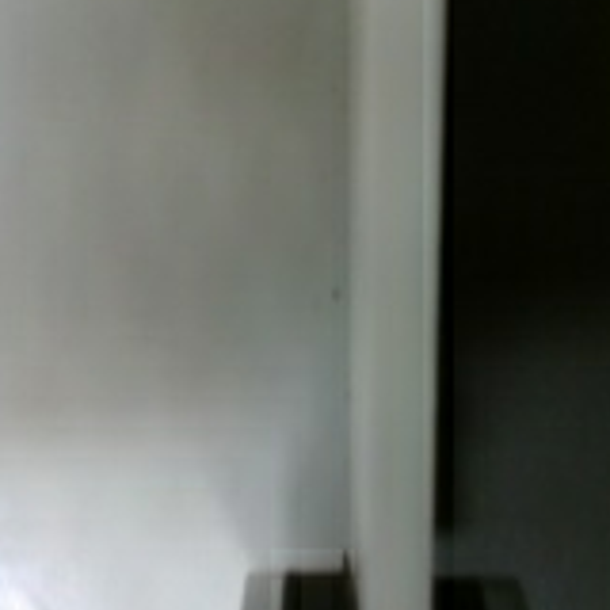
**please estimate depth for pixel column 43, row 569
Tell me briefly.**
The distance from the camera to pixel column 43, row 569 is 78 millimetres.

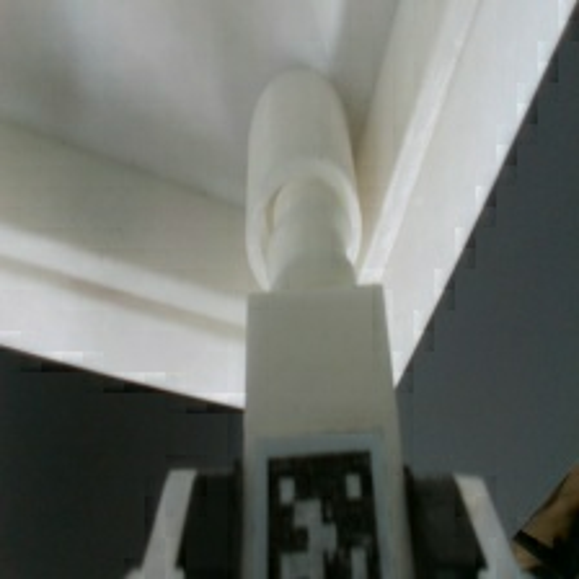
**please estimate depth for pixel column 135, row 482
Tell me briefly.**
The distance from the camera to pixel column 135, row 482 is 220 millimetres.

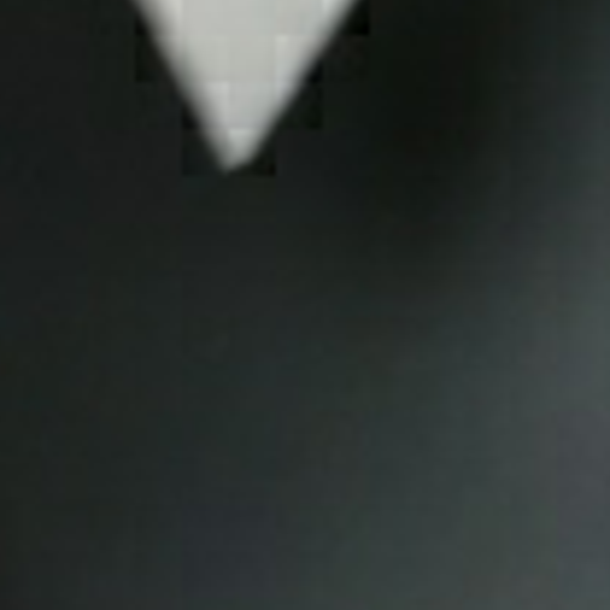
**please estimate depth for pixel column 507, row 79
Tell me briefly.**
The distance from the camera to pixel column 507, row 79 is 132 millimetres.

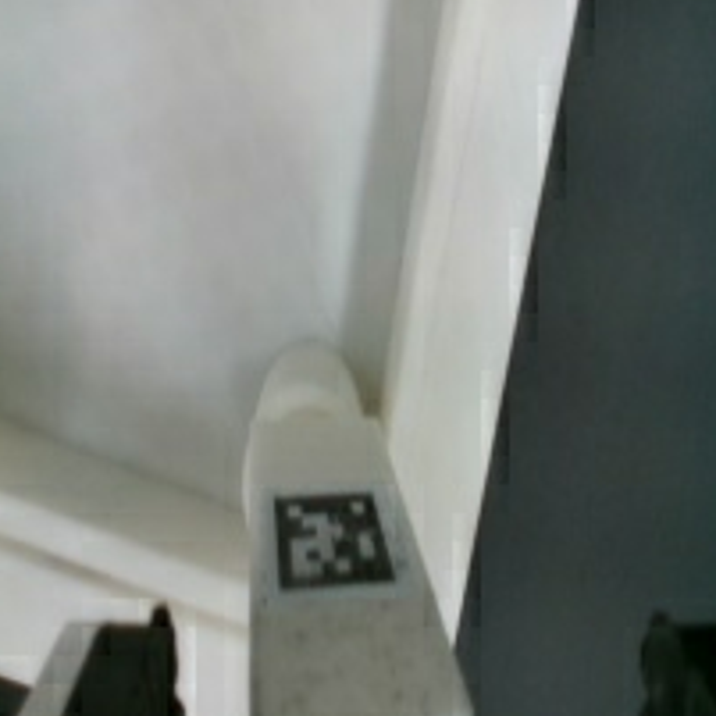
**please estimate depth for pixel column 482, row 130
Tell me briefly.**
The distance from the camera to pixel column 482, row 130 is 135 millimetres.

